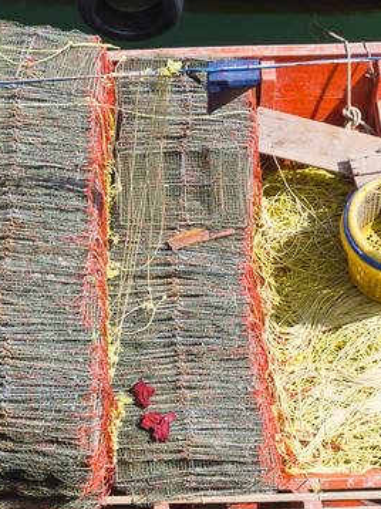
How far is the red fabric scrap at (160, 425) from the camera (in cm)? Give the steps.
Edges: (140, 417), (176, 417)
True span ~ 23.1 cm
Span in pixels = 176 - 140 = 36 px
Focal length ~ 850 px
Depth = focal length * true span / span in pixels = 850 * 23.1 / 36 = 545.4 cm
